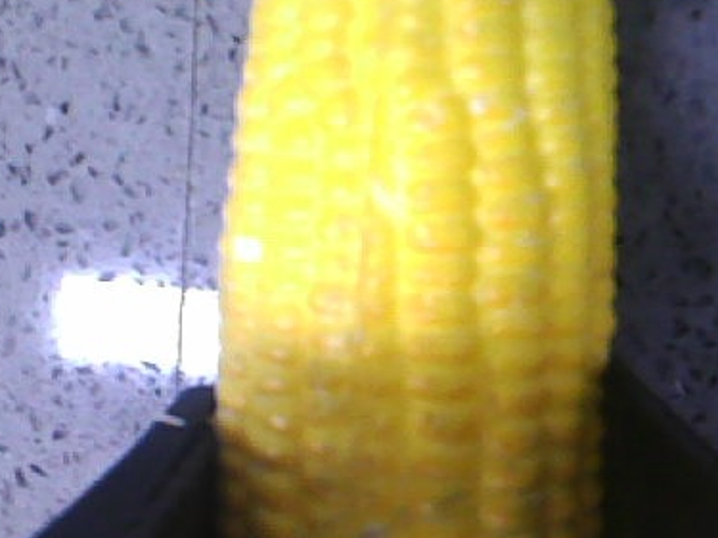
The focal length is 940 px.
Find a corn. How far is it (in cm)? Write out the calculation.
Position in the image: (420, 234)
Opposite edges: (227, 213), (614, 219)
Span in pixels = sqrt((614 - 227)**2 + (219 - 213)**2) = 387 px
Physical span ~ 4.4 cm
Depth = focal length * physical span / span in pixels = 940 * 4.4 / 387 = 10.7 cm
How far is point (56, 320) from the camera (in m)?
0.153
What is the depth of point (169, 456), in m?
0.094
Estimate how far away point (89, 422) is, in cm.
15.4
